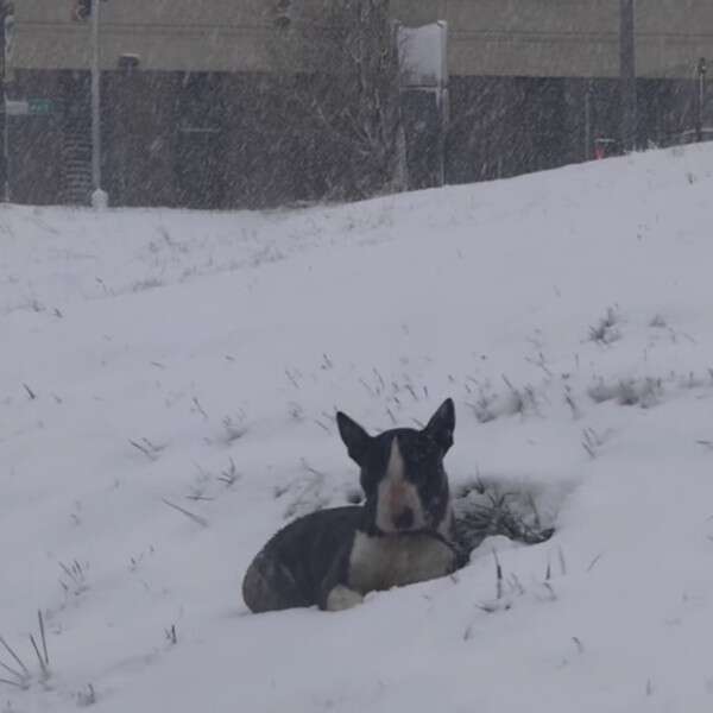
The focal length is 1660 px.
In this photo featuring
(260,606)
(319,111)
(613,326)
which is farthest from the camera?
(319,111)

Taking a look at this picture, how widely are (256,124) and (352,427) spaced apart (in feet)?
110

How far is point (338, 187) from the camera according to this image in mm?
37688

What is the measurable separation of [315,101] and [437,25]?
3.10 meters

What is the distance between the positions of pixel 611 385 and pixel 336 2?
29582mm

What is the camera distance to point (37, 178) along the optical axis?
134ft

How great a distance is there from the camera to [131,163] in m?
40.3

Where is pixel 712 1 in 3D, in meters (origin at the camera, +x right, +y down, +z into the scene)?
(8.95, -8.92, 41.75)

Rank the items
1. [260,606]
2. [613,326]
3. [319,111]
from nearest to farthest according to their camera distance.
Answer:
[260,606] < [613,326] < [319,111]

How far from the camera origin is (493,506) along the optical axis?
6574 millimetres

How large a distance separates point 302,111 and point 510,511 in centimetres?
3102

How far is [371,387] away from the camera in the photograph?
26.7 ft

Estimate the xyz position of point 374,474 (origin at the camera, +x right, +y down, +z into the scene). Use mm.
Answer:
(66, 421, 5914)

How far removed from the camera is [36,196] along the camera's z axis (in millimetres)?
40438

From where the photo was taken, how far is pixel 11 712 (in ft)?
19.0

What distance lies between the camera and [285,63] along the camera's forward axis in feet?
120

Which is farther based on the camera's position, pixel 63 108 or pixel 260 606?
pixel 63 108

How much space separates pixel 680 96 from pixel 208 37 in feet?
39.2

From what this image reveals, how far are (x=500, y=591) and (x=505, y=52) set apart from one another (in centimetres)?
3735

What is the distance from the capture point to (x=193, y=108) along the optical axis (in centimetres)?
4081

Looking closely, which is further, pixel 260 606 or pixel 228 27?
pixel 228 27

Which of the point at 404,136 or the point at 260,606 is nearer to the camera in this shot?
the point at 260,606

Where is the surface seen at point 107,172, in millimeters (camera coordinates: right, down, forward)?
(-6056, -4466, 40406)
